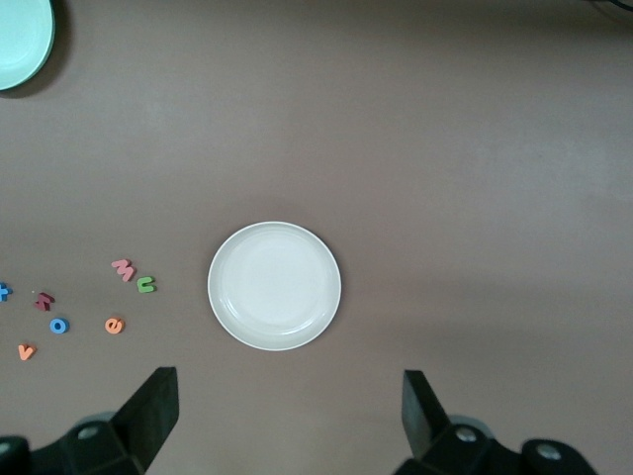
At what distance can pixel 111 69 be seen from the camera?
1.823 ft

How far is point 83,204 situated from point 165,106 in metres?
0.20

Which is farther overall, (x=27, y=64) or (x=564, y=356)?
(x=564, y=356)

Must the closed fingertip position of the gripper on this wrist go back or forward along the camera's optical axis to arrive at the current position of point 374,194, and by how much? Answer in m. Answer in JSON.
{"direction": "forward", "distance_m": 0.410}

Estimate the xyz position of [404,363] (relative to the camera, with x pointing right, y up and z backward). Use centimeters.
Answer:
(13.6, -19.9, -61.0)

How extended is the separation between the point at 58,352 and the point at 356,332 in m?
0.49

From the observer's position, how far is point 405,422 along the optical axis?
0.14m

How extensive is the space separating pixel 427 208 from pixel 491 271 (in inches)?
5.52

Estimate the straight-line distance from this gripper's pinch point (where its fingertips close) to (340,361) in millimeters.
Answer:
470

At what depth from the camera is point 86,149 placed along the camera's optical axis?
57.3 cm

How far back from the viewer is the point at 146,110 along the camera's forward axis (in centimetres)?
56.3

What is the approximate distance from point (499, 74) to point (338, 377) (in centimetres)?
51.8

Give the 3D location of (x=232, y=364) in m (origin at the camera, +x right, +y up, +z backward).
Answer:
(-0.139, -0.203, -0.617)

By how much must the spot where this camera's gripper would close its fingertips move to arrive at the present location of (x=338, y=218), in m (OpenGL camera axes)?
(0.040, 0.091, -0.416)

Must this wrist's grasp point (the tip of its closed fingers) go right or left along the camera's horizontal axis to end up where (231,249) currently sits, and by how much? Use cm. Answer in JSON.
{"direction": "left", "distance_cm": 12.0}

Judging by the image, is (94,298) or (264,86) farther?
(94,298)

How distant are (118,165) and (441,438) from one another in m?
0.60

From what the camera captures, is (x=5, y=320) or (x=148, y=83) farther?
(x=5, y=320)

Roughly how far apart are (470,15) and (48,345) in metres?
0.82

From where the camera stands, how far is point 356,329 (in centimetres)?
60.3

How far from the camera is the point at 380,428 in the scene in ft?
2.06

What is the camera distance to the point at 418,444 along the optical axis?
12.5 centimetres

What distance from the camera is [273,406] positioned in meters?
0.62

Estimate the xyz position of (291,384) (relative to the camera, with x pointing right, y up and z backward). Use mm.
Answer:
(-45, -236, -619)

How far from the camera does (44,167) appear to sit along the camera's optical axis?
0.58 m
